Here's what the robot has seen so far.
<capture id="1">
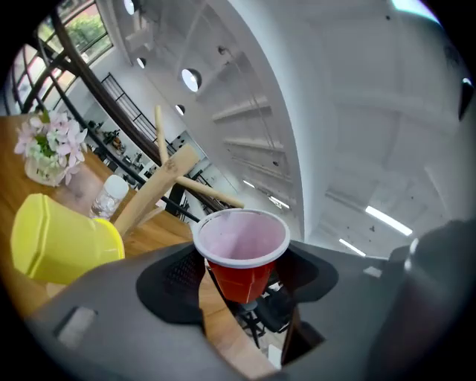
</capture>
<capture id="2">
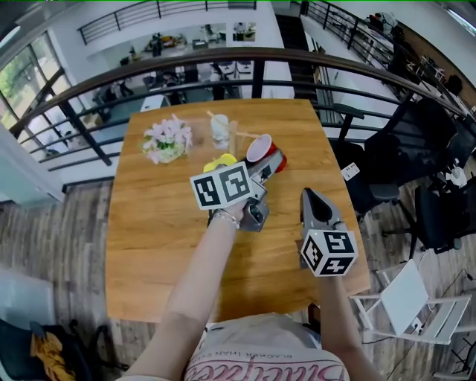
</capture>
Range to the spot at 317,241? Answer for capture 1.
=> 4.39 m
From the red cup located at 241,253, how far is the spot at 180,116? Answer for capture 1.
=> 6.31 m
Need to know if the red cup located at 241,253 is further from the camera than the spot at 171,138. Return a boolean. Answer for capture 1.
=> false
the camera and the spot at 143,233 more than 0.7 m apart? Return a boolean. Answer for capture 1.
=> false
